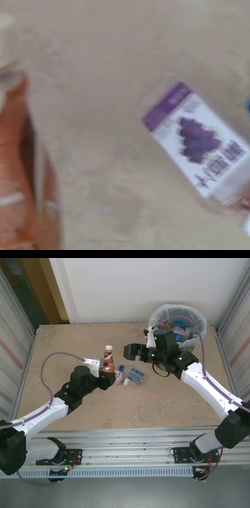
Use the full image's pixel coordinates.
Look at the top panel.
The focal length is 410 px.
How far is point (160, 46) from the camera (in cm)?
44.7
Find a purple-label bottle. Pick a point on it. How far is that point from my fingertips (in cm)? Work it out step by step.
Where the fingertips would meet: at (100, 214), depth ≈ 9.4 cm
Purple-label bottle: at (209, 153), depth ≈ 33.1 cm
Ahead = object depth - fingertip depth = 33.1 - 9.4 = 23.7 cm
Right of the fingertips ≈ 9.0 cm
Down from the fingertips ≈ 3.6 cm
Straight-line distance = sqrt(ahead^2 + right^2 + down^2) = sqrt(23.7^2 + 9.0^2 + 3.6^2) = 25.6 cm
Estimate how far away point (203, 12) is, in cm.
43.1
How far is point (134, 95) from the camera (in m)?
0.444
